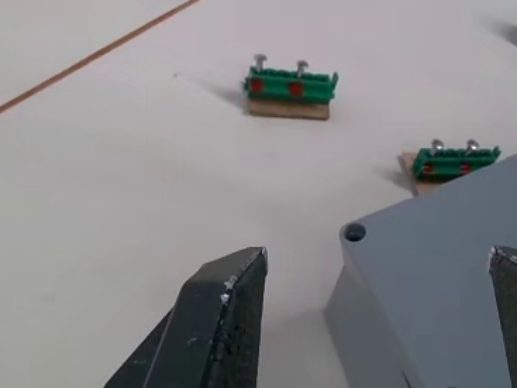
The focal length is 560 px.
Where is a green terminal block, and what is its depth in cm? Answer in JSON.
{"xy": [299, 86], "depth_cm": 28.1}
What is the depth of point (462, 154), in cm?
27.5
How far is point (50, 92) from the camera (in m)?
0.259
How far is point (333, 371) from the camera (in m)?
0.205
